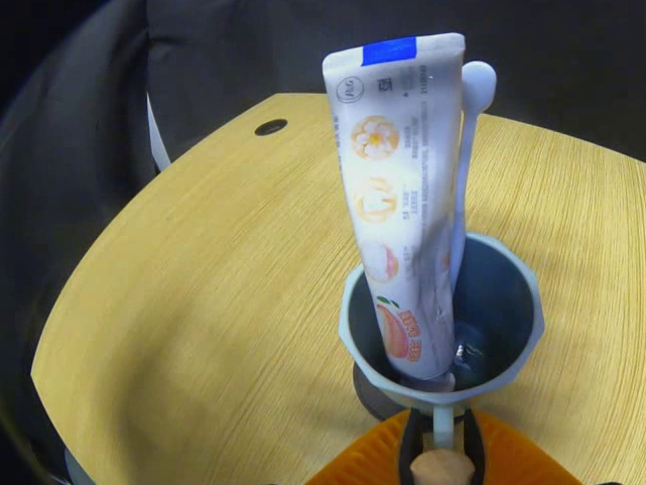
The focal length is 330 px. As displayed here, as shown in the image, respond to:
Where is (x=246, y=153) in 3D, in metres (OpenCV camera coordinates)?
(-0.123, -0.148, 0.462)

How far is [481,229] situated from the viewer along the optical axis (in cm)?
24.4

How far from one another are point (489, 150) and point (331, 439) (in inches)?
13.75

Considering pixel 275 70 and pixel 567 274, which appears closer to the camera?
pixel 567 274

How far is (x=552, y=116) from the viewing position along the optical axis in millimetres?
303

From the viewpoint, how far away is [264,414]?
7.56 inches

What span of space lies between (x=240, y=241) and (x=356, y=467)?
269 mm

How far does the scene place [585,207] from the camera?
225 millimetres

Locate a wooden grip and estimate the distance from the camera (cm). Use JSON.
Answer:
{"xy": [441, 475], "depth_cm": 7.1}

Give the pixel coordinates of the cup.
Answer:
[502, 309]

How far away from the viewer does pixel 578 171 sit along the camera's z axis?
25.8 centimetres

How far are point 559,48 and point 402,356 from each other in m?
0.373

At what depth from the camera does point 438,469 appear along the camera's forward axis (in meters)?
0.073

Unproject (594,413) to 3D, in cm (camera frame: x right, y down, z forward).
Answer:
(15.5, 12.0, 11.6)

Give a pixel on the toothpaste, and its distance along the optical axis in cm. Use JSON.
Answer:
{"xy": [399, 208], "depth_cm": 9.6}

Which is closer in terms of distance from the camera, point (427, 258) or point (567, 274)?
point (427, 258)

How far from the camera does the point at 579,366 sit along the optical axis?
142mm

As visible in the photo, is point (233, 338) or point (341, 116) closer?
point (341, 116)

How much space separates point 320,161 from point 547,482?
38.6 cm

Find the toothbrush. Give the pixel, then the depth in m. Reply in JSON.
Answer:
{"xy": [475, 107], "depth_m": 0.096}

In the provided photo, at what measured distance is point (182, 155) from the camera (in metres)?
0.559
